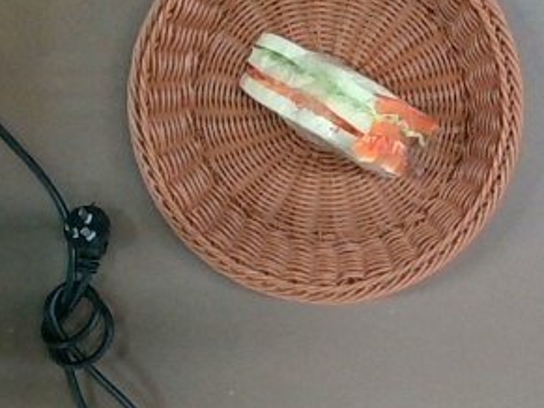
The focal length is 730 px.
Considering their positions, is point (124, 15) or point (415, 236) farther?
point (124, 15)

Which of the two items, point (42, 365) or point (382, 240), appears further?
point (42, 365)

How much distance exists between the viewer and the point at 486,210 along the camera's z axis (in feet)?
1.722

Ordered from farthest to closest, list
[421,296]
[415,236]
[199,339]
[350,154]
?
1. [199,339]
2. [421,296]
3. [415,236]
4. [350,154]

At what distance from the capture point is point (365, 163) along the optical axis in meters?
0.474

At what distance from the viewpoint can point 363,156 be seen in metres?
0.467

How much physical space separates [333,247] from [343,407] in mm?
149

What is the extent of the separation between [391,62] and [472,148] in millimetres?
91

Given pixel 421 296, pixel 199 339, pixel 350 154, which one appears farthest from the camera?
pixel 199 339

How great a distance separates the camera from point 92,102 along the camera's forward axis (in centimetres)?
62.7

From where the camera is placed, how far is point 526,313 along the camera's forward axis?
589 millimetres

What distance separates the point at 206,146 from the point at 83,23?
14.1 cm

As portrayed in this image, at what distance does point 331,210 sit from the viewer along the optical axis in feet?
1.944

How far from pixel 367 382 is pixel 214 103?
0.269 m

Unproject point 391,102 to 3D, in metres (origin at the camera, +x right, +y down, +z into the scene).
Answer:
(0.080, -0.068, 0.477)

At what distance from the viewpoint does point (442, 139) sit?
0.564 m

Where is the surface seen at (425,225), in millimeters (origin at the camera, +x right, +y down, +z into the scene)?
(121, 17, 562)

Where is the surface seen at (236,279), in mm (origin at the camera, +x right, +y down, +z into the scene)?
(-26, 59, 573)

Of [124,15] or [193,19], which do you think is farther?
[124,15]

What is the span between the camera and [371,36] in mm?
560

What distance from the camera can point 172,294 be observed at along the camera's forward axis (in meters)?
0.642

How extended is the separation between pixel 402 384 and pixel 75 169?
1.087ft

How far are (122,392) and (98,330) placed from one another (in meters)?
0.060
